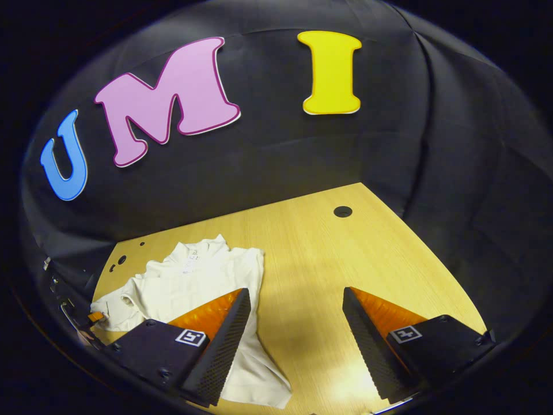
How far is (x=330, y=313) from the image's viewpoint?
0.258 metres

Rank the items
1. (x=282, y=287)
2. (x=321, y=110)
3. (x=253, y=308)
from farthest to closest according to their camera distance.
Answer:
(x=321, y=110) > (x=282, y=287) > (x=253, y=308)

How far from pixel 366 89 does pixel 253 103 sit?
303 mm

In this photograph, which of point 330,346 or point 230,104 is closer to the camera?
point 330,346

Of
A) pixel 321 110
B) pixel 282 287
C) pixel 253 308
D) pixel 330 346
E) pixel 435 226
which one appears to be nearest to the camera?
pixel 330 346

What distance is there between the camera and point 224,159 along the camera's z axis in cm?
46.1

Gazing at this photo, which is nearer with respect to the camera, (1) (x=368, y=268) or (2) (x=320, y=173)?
(1) (x=368, y=268)

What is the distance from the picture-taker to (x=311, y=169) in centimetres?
54.1

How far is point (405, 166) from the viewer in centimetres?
53.0

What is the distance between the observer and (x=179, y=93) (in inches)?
11.61

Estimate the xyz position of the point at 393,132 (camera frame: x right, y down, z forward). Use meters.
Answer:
(0.369, -0.278, 0.465)

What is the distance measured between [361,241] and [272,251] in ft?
0.688

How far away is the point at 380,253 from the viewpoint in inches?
13.31

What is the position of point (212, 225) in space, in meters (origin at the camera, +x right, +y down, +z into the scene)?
(-0.213, 0.066, 0.583)

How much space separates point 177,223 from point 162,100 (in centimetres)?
46.7

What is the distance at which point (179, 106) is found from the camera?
1.056 feet

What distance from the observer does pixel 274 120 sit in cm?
40.8

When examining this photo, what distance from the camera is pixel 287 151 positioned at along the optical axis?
1.580 ft

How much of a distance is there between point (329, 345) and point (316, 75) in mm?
616

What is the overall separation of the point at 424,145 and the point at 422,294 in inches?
21.06

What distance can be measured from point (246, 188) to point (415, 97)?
2.120 ft

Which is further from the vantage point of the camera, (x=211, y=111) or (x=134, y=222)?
(x=134, y=222)

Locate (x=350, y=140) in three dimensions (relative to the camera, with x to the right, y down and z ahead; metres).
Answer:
(0.214, -0.225, 0.482)
